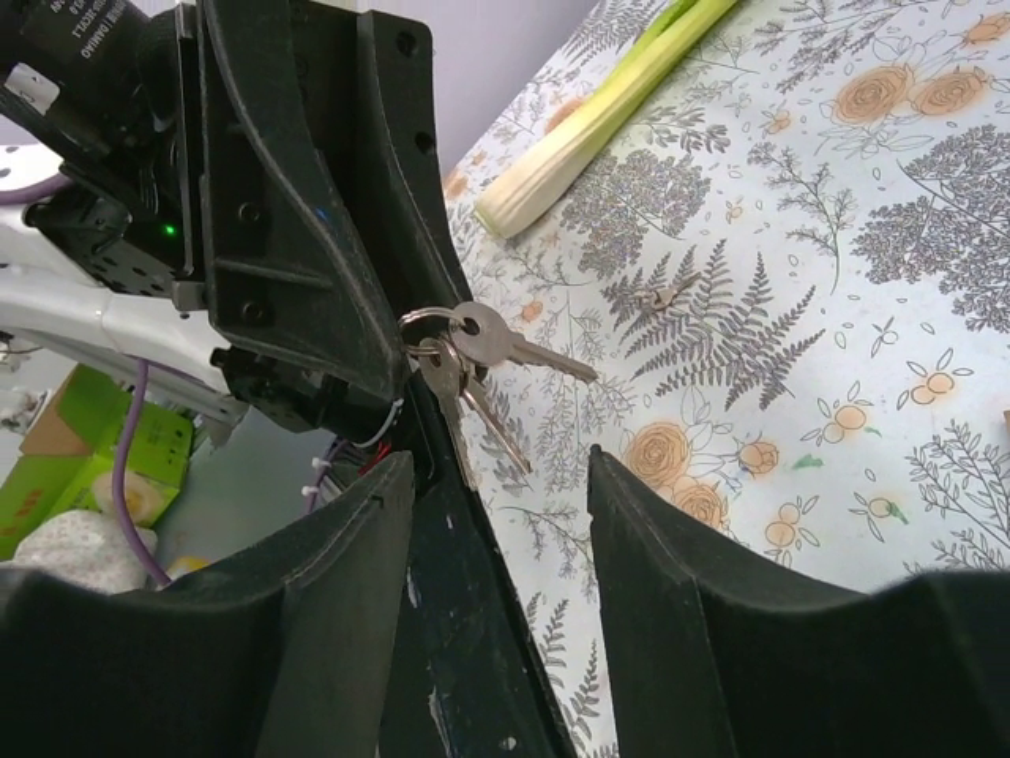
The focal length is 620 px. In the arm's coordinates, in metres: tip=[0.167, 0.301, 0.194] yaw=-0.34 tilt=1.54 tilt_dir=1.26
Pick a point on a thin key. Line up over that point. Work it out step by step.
Thin key: pixel (485, 340)
Spot straight below the gripper: (788, 631)
Error right in the picture ≈ 0.004 m
Error up in the picture ≈ 0.030 m
Picture right, in the arm's axes = (cos(yaw), sin(yaw)) = (cos(-0.34), sin(-0.34)) = (0.943, -0.333)
Picture up, in the arm's axes = (-sin(yaw), cos(yaw)) = (0.333, 0.943)
Move = error right × picture right + error up × picture up = 0.004 × (0.943, -0.333) + 0.030 × (0.333, 0.943) = (0.014, 0.027) m
Goal = tip + move = (0.167, 0.301) + (0.014, 0.027) = (0.181, 0.328) m
Distance to move = √(0.014² + 0.027²) = 0.030 m
Lined up already (within 0.02 m)? 0.030 ≥ 0.02, so no
